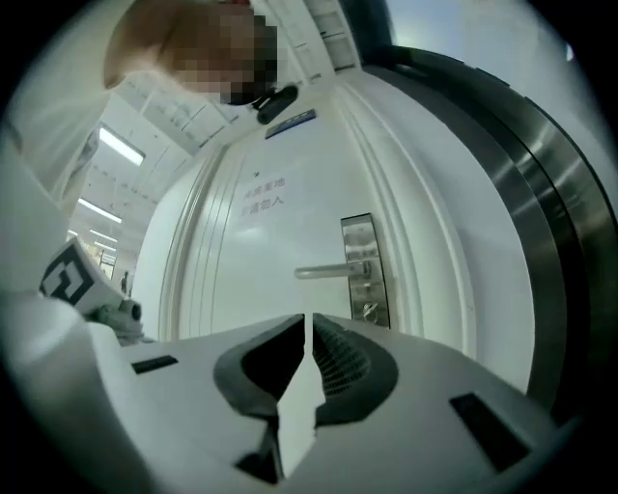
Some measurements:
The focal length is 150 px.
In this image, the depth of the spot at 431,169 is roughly 25.7 centimetres.
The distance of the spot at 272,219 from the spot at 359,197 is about 25.6 centimetres.
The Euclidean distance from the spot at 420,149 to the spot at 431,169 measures 8.5 centimetres.
